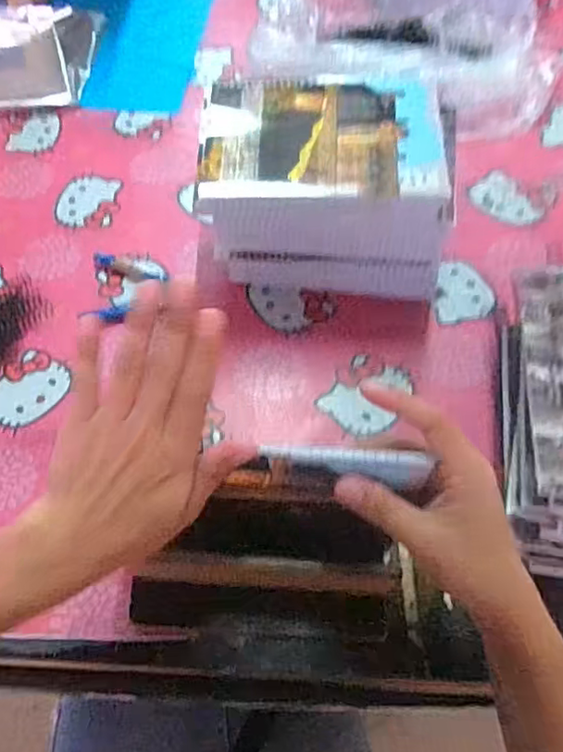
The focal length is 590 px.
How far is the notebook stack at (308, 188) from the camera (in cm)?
54.8
